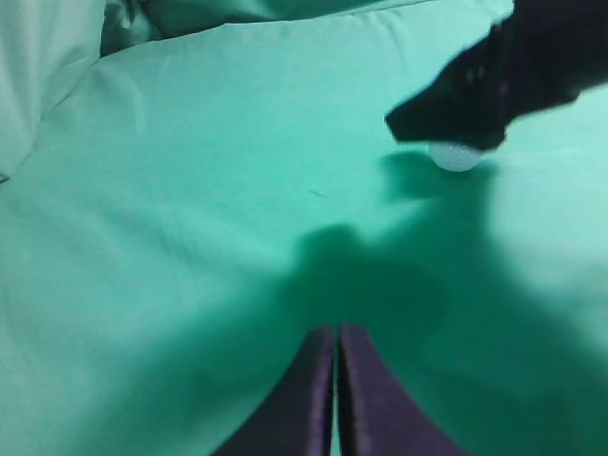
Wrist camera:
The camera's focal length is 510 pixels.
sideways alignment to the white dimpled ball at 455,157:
Right: 3.2 inches
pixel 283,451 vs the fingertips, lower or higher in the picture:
Lower
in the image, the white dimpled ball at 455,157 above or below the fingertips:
Above
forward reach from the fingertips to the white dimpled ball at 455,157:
9.2 inches
